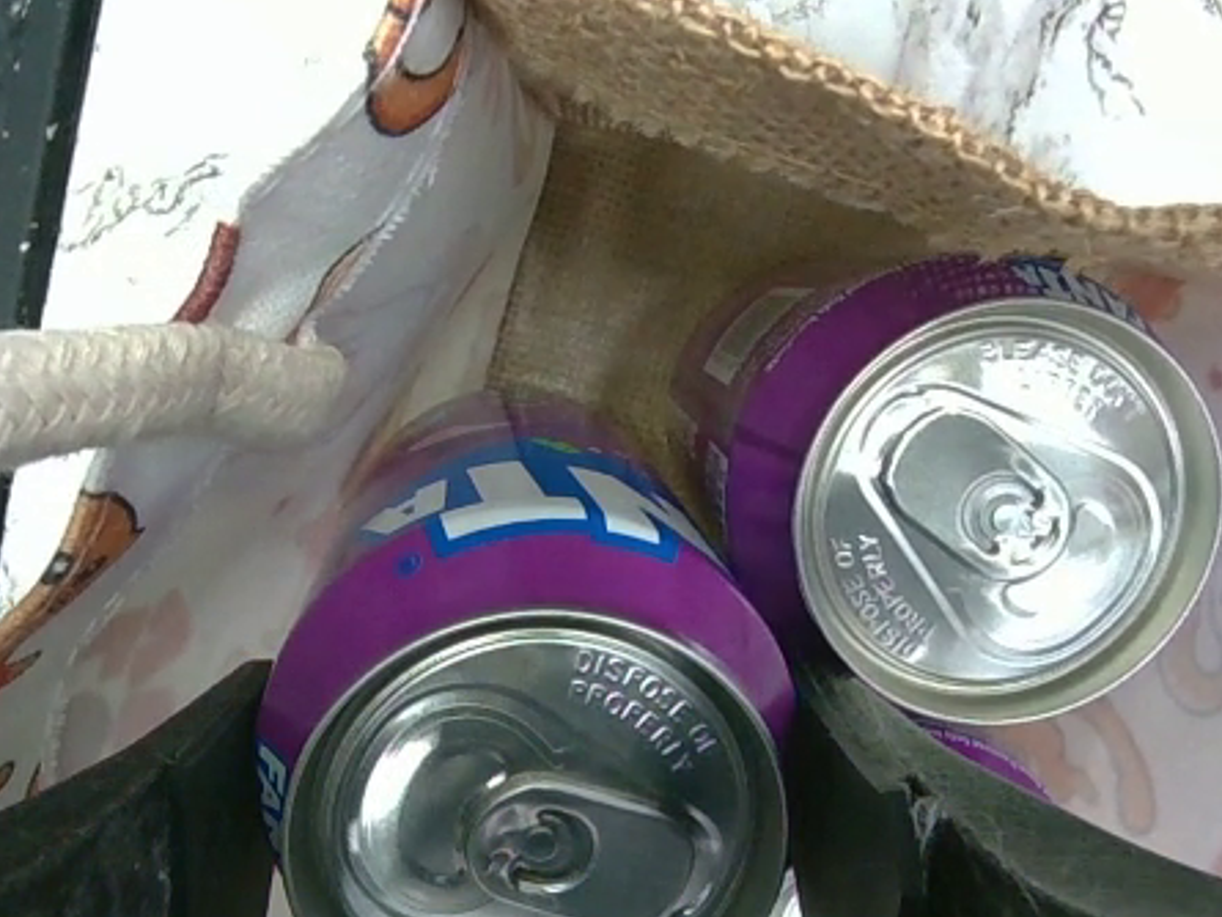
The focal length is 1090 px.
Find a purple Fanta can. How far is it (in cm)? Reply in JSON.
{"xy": [525, 706], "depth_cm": 11.2}
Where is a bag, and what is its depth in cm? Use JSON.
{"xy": [575, 149], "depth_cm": 22.3}
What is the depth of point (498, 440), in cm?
15.5
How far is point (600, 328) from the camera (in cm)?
23.5
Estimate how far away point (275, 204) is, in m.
0.091
